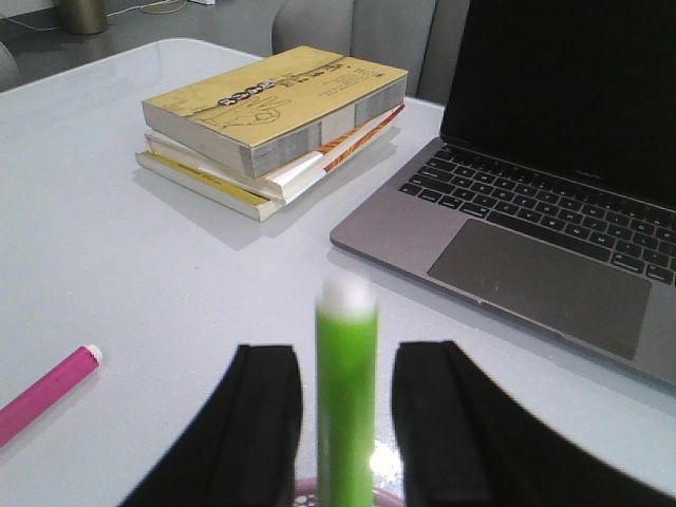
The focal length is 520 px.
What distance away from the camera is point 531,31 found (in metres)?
0.462

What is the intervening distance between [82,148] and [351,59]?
11.31 inches

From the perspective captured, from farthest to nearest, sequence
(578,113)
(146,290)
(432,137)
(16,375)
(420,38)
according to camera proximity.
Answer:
(420,38)
(432,137)
(578,113)
(146,290)
(16,375)

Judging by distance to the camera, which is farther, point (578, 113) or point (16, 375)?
point (578, 113)

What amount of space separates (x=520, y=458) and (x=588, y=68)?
0.457 meters

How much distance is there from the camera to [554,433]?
0.082 m

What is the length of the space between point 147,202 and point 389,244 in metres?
0.214

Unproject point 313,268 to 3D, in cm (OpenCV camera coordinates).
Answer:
(-1.6, 2.0, 39.0)

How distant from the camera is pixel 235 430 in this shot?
0.283 ft

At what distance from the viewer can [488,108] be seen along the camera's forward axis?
1.664 feet

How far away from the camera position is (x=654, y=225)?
43.0cm

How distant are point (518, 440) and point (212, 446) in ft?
0.154

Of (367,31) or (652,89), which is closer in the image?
(652,89)

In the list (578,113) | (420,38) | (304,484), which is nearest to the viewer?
(304,484)

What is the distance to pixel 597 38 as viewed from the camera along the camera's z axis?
438 millimetres

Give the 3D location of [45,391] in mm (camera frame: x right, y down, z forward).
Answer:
(-155, 81, 282)

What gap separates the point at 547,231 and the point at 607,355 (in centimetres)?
12.4

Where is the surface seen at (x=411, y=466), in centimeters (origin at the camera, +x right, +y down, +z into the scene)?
(1.2, 3.6, 8.4)

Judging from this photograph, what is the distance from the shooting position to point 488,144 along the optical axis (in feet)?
1.708

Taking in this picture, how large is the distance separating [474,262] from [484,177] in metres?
0.125

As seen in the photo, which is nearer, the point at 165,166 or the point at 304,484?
the point at 304,484

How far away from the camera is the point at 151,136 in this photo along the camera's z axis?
472mm

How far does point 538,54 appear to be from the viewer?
0.466 m
